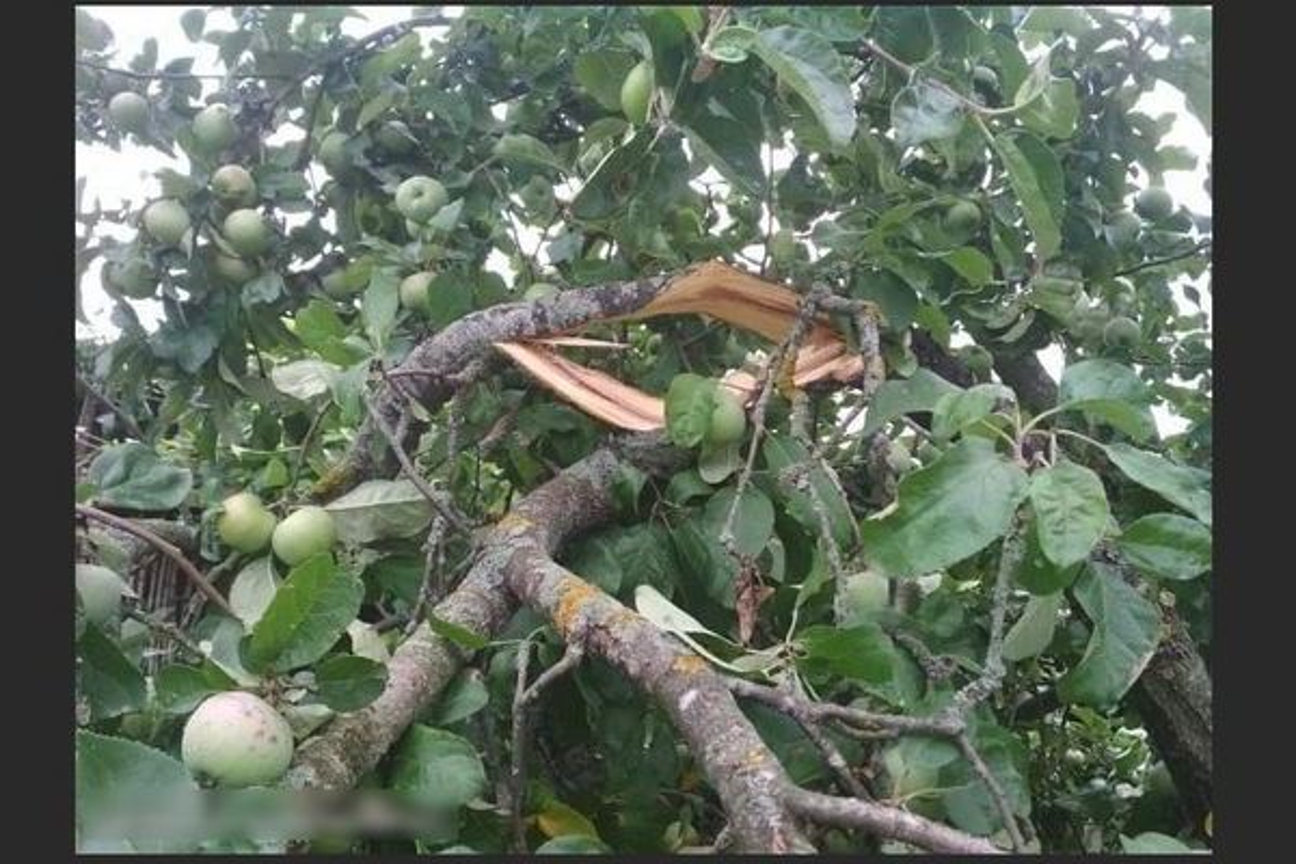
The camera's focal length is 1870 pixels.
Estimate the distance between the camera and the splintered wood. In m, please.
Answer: Around 1.497 meters
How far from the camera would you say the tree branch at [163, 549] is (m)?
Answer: Around 1.160 meters
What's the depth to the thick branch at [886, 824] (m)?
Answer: Around 0.905 meters
